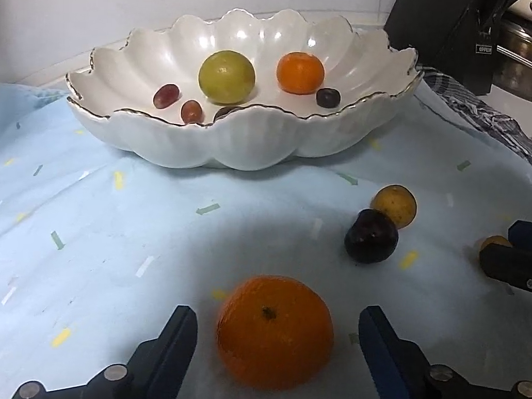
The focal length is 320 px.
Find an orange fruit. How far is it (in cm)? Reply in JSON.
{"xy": [274, 331], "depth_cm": 10.3}
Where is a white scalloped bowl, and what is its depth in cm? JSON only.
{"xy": [274, 126], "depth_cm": 13.8}
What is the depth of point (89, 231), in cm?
17.0
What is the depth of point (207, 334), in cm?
13.3
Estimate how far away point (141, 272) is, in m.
0.153
